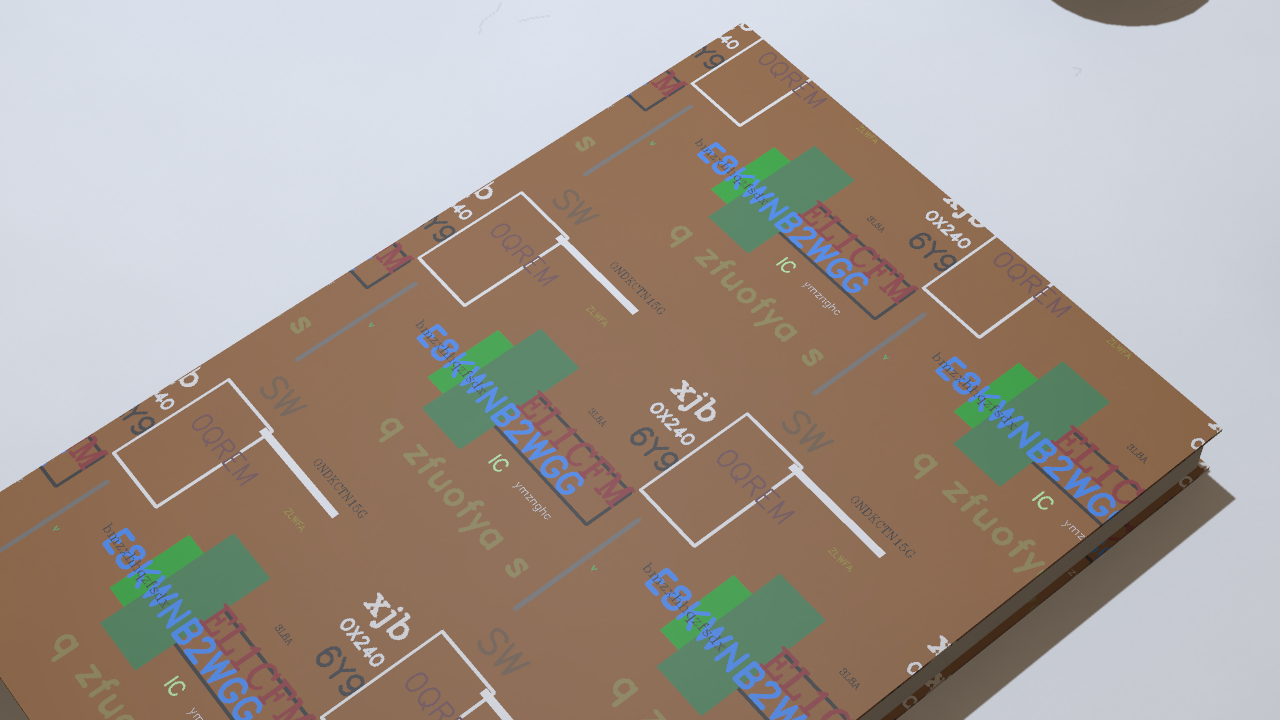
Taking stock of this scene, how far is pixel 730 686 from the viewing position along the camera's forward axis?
365 millimetres

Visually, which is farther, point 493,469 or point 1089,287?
point 1089,287

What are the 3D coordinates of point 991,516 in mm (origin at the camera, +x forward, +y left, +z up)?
(382, -64, -29)

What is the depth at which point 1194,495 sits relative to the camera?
39.9cm

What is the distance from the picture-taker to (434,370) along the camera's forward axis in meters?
0.406

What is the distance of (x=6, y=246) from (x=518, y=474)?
134 millimetres

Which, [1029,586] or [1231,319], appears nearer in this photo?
[1029,586]

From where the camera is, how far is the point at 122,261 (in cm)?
44.4

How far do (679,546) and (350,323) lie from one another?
83 mm

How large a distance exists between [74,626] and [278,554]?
38mm

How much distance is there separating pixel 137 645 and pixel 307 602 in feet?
0.102

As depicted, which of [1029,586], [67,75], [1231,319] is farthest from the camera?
[67,75]

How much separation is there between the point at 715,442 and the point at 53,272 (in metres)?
0.151

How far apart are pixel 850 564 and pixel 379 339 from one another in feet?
0.340

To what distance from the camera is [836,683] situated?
364 millimetres

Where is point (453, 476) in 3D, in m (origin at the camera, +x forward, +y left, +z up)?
(0.392, 0.035, -0.022)

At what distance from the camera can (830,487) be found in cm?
38.7

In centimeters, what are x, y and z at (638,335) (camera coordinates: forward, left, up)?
(40.9, 0.0, 0.5)

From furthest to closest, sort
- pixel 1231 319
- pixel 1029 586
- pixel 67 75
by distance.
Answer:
pixel 67 75 → pixel 1231 319 → pixel 1029 586

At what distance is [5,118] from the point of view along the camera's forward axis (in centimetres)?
46.8

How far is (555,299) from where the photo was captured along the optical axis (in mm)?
414

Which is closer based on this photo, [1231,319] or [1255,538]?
[1255,538]

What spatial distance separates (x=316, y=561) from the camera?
383 millimetres
